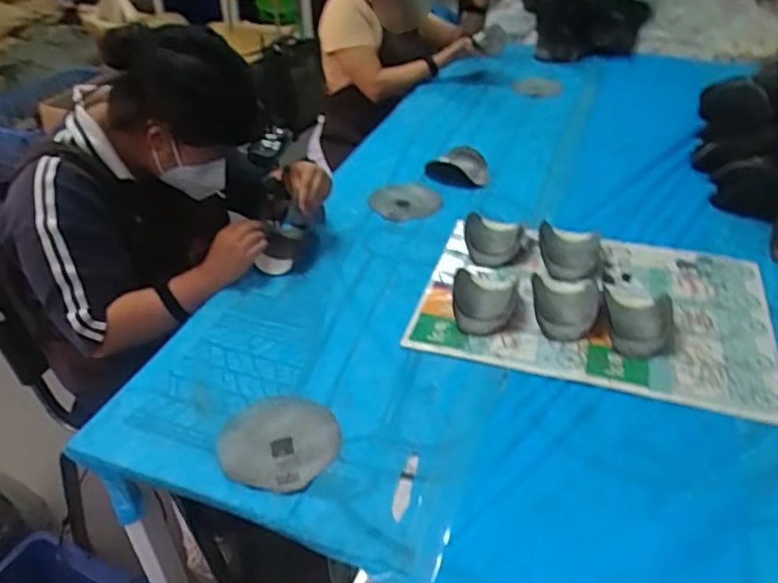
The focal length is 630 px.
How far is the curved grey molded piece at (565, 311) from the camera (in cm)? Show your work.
Edges: (533, 304), (600, 304)
Real size ≈ 10.6 cm
Size in the image = 600 - 533 = 67 px
Depth = focal length * real size / size in the image = 630 * 10.6 / 67 = 99.7 cm
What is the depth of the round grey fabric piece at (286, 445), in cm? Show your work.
Edges: (216, 444), (341, 444)
Real size ≈ 15.7 cm
Size in the image = 341 - 216 = 125 px
Depth = focal length * real size / size in the image = 630 * 15.7 / 125 = 79.1 cm
